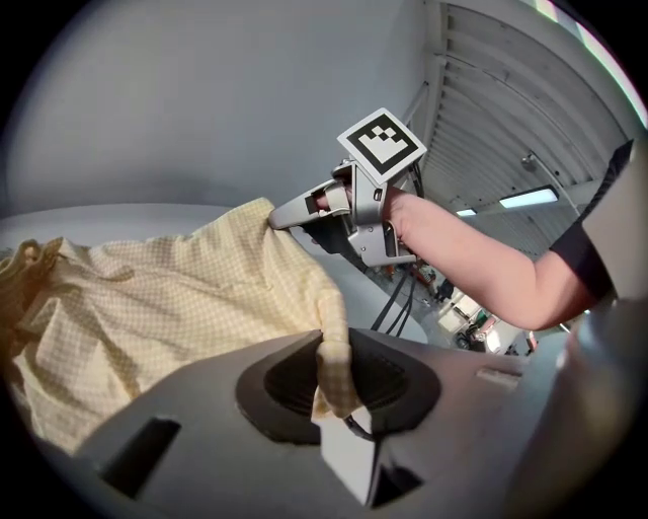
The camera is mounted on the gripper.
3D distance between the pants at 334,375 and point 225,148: 23.4 inches
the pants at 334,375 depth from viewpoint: 3.7 inches
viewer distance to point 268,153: 19.5 inches
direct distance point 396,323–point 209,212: 19.6 inches
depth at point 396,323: 11.2 inches
